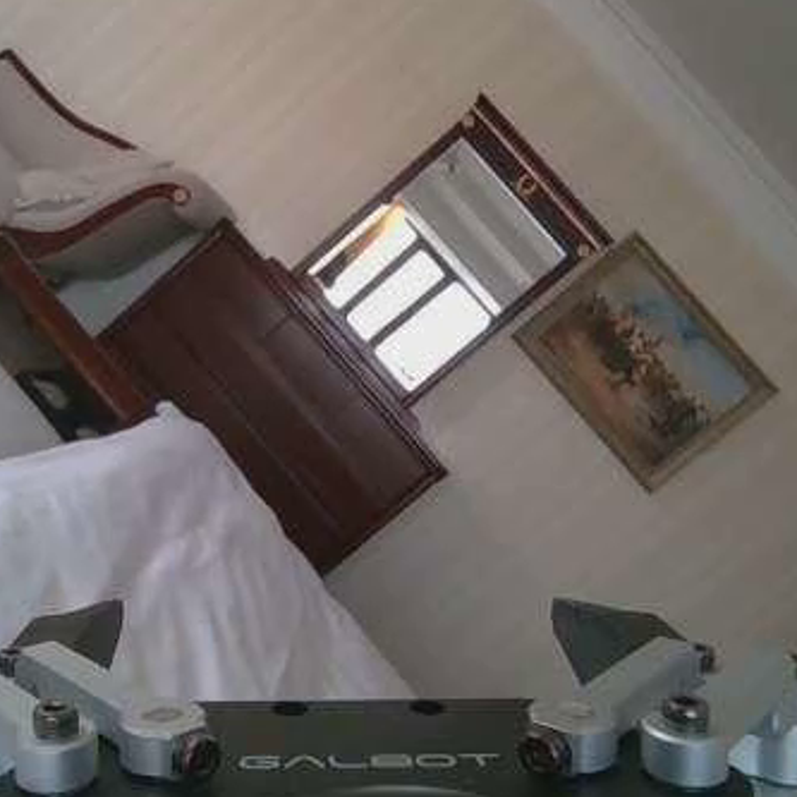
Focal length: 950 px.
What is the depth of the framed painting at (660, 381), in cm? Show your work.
Real span ≈ 81.6 cm
Edge pixels: (572, 281), (713, 441)
Apparent span = √((713 - 572)² + (441 - 281)²) = 213 px
Distance = focal length · real span / apparent span = 950 · 81.6 / 213 = 363.9 cm
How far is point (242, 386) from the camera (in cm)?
329.7
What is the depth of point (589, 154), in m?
3.601
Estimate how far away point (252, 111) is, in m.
3.712
